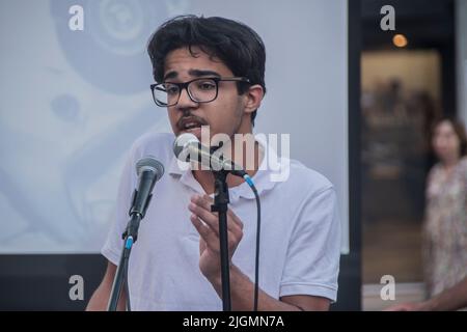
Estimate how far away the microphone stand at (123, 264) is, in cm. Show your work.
Opposite edges: (138, 191), (115, 311)
Real span across the view ≈ 34.6 cm
Apparent span = sqrt((138 - 115)^2 + (311 - 191)^2) = 122 px
Focal length ≈ 1540 px
Distance from the camera = focal length * real span / apparent span = 1540 * 34.6 / 122 = 436.8 cm
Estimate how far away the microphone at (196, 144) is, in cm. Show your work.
Opposite edges: (173, 151), (246, 172)
Real span across the view ≈ 21.4 cm
Apparent span = sqrt((246 - 173)^2 + (172 - 151)^2) = 76 px
Distance from the camera = focal length * real span / apparent span = 1540 * 21.4 / 76 = 433.6 cm
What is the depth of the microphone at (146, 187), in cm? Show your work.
Opposite edges: (154, 158), (129, 214)
Real span across the view ≈ 18.0 cm
Apparent span = sqrt((154 - 129)^2 + (214 - 158)^2) = 61 px
Distance from the camera = focal length * real span / apparent span = 1540 * 18.0 / 61 = 454.4 cm
